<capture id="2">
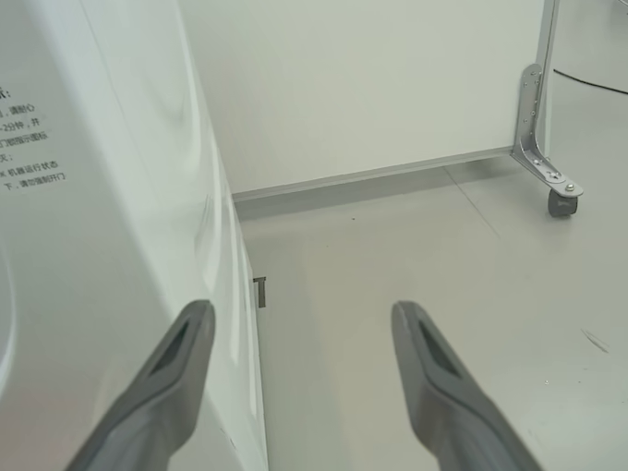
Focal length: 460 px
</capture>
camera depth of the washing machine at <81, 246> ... 22 centimeters
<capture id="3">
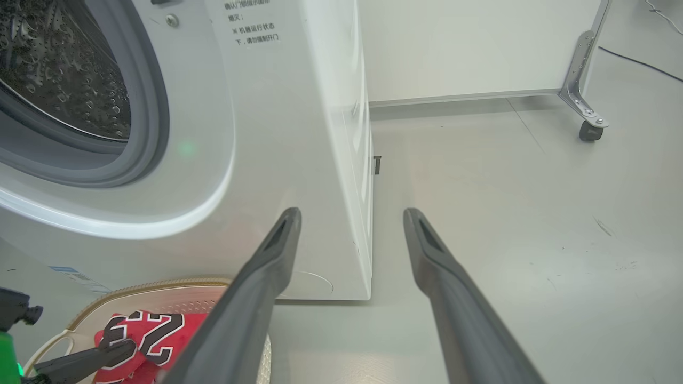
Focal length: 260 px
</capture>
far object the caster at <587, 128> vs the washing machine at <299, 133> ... the caster
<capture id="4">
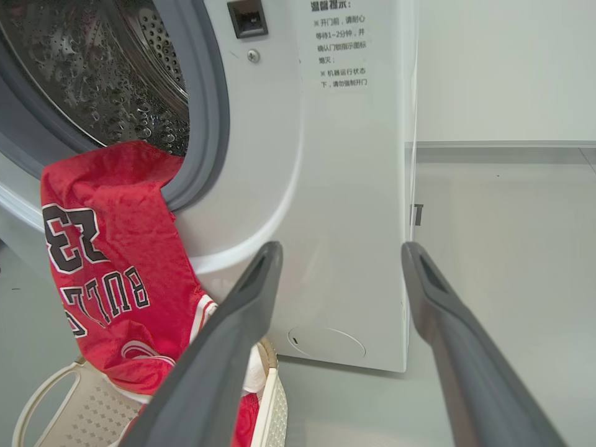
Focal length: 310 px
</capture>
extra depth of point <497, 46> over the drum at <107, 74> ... 8 centimeters
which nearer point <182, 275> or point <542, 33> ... point <182, 275>
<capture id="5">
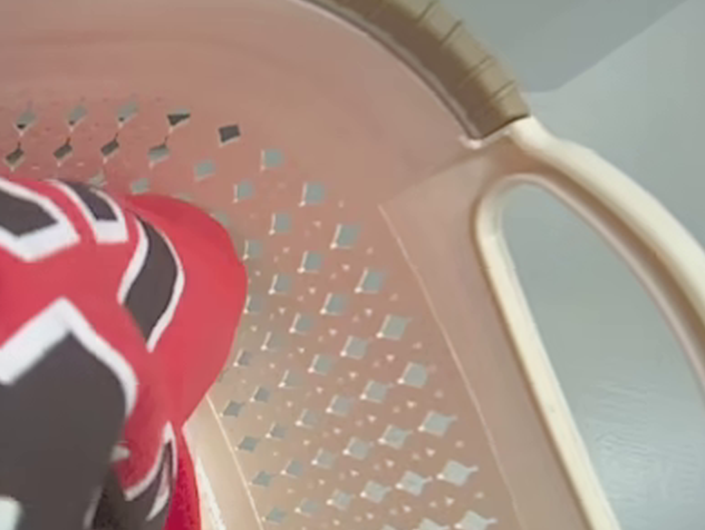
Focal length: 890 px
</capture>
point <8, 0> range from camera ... 16 centimeters
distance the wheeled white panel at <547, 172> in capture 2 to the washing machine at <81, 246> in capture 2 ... 85 centimeters
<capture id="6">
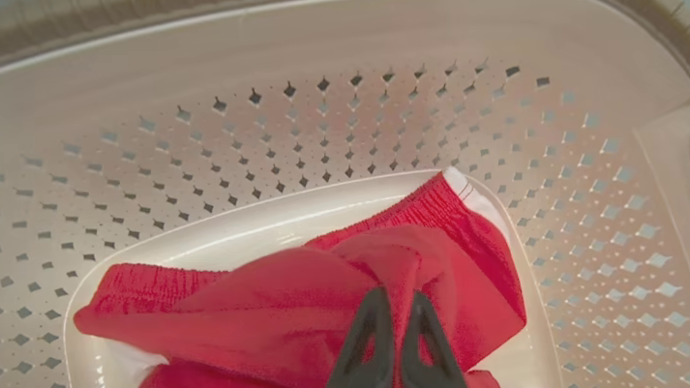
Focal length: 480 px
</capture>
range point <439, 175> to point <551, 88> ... 6 centimeters
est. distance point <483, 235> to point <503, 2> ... 9 centimeters
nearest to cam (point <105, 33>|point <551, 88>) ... point <105, 33>
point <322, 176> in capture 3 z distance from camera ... 23 centimeters
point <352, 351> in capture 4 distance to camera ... 40 centimeters
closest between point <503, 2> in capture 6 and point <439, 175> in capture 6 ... point <503, 2> in capture 6
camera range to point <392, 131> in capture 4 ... 18 centimeters
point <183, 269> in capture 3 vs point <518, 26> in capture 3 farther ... point <518, 26> in capture 3
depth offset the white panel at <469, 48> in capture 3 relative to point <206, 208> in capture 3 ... 40 centimeters
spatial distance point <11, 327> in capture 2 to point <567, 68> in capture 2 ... 161 centimeters
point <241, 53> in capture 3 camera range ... 16 centimeters
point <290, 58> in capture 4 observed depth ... 19 centimeters
